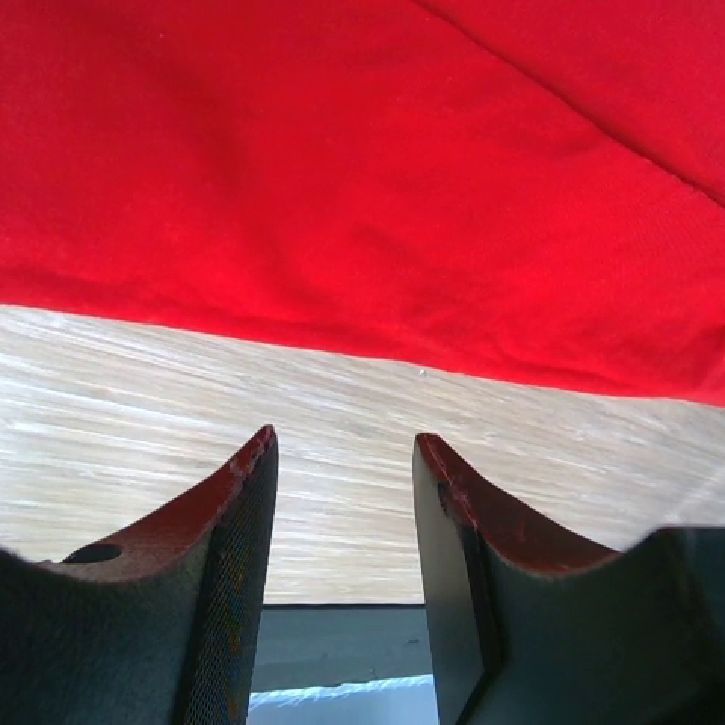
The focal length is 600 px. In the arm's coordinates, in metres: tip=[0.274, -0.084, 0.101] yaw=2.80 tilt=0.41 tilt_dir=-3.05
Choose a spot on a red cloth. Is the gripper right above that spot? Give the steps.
Red cloth: at (580, 195)
Going straight down, the gripper lands at: (263, 271)
Gap right in the image ≈ 0.131 m
Gap up in the image ≈ 0.008 m
Image right, in the arm's axes = (cos(yaw), sin(yaw)) = (cos(2.80), sin(2.80)) = (-0.942, 0.335)
Image up, in the arm's axes = (-sin(yaw), cos(yaw)) = (-0.335, -0.942)
Move = gap right × image right + gap up × image up = 0.131 × (-0.942, 0.335) + 0.008 × (-0.335, -0.942) = (-0.126, 0.036) m
New position = tip + move = (0.274, -0.084) + (-0.126, 0.036) = (0.148, -0.048) m
Length of the move = √((-0.126)² + 0.036²) = 0.131 m
Lined up (within 0.02 m)? 0.131 ≥ 0.02, so no
